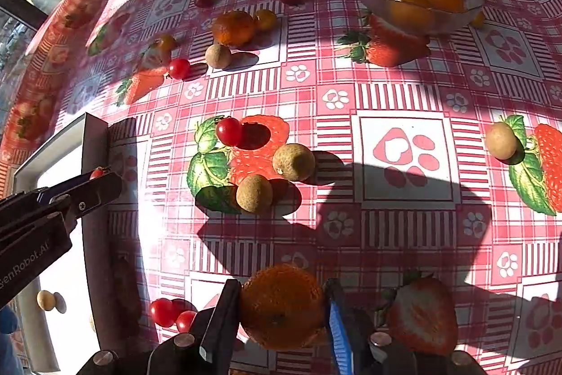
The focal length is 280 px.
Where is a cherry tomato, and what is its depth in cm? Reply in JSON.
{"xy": [228, 130], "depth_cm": 19.1}
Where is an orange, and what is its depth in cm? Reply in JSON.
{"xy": [233, 29], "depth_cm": 19.7}
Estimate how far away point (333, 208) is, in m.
0.183
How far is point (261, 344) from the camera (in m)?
0.102
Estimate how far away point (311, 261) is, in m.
0.182
